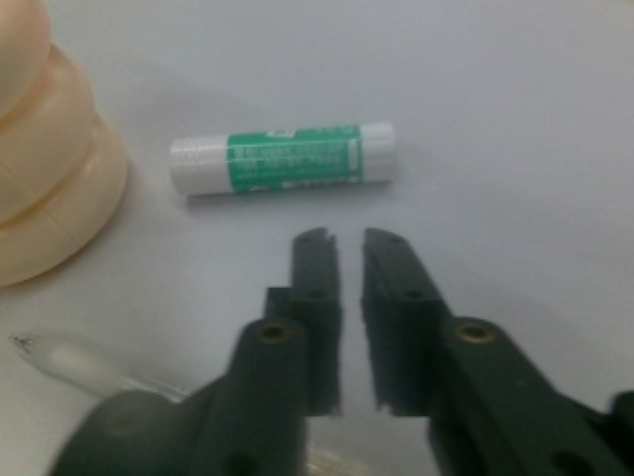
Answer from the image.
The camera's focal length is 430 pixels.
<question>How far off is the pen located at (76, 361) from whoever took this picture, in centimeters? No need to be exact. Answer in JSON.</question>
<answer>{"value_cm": 16}</answer>
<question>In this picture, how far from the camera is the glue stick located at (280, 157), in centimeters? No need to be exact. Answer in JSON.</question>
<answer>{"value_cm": 18}</answer>
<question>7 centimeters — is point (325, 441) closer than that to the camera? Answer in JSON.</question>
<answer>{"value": false}</answer>
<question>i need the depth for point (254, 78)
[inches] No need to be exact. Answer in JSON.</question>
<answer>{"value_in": 10}</answer>
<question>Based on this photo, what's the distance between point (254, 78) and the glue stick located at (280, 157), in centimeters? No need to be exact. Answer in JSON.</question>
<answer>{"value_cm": 9}</answer>
